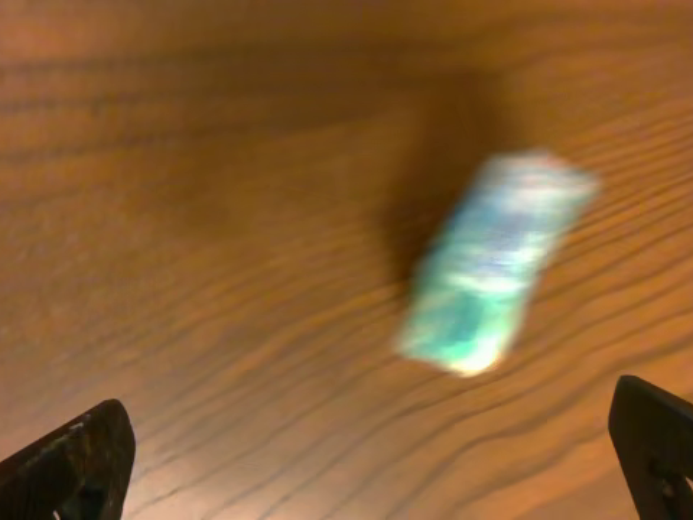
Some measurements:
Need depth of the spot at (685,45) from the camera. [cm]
22.8 cm

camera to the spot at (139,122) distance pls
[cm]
17.2 cm

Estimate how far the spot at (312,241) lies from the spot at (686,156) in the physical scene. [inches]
7.8 in

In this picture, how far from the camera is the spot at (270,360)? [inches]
7.4 in

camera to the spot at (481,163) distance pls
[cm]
20.5 cm

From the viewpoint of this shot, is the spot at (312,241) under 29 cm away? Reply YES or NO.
YES

